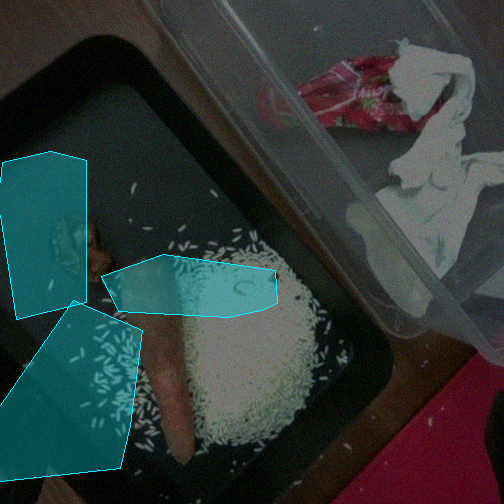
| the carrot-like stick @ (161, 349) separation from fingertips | 7.1 in |
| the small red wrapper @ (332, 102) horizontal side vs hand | Right |
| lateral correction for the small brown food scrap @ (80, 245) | Left |
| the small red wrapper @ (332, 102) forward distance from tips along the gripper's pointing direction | 9.8 in |
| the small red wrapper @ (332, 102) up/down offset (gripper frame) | Up 1.1 in |
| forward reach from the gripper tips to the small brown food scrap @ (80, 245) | 6.6 in |
